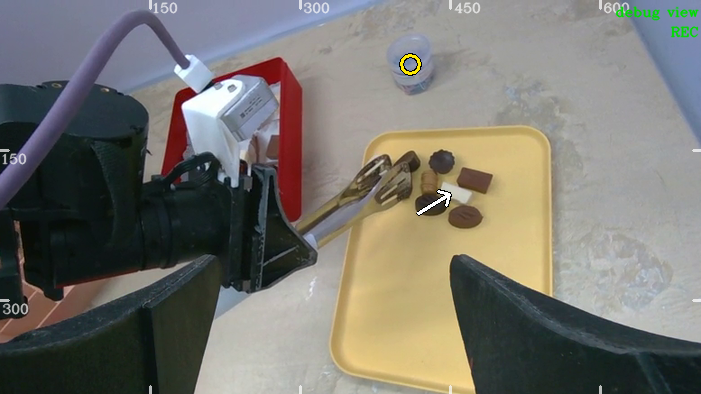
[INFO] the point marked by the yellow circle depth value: 20.1 in
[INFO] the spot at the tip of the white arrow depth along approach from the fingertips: 8.8 in
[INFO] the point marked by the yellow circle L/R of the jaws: Right
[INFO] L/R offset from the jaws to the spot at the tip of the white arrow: 5.1 in right
